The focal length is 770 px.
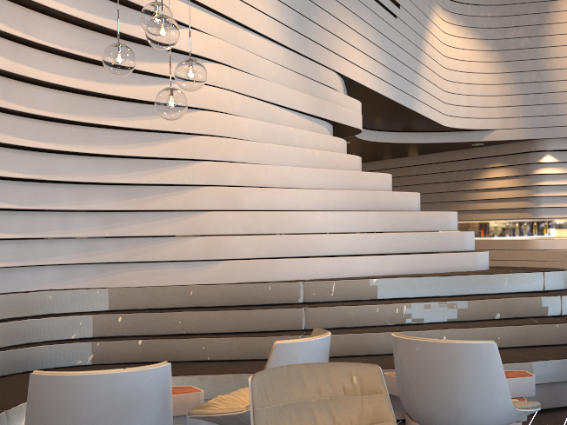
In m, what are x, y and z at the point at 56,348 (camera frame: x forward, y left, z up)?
(5.05, 1.53, -0.92)

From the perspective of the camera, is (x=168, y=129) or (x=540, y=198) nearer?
(x=168, y=129)

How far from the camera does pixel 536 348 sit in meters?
5.77

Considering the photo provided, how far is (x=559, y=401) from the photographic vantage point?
5.41 m

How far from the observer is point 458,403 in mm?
3549

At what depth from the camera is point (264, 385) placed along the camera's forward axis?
274cm

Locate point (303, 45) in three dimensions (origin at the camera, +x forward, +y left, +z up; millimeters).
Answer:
(7076, -181, 1510)

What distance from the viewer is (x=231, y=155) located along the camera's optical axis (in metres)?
5.69

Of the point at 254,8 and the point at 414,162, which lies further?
the point at 414,162

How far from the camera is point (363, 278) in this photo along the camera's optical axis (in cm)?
591

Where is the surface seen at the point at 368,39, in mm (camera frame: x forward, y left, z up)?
(8802, -945, 1937)

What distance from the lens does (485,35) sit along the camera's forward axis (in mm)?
12630

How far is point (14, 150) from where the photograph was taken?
4.50m

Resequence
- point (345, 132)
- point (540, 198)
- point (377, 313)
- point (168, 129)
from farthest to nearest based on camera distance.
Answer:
point (540, 198), point (345, 132), point (377, 313), point (168, 129)

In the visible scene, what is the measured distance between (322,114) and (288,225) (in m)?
1.74

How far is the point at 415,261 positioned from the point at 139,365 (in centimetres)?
247

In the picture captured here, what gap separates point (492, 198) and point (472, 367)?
416 inches

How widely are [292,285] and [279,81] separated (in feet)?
6.17

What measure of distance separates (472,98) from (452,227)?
241 inches

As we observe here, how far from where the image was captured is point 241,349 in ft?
17.4

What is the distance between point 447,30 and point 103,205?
846 centimetres

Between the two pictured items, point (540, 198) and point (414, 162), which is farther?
point (414, 162)

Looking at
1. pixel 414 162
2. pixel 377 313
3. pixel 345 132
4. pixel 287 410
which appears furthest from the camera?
pixel 414 162
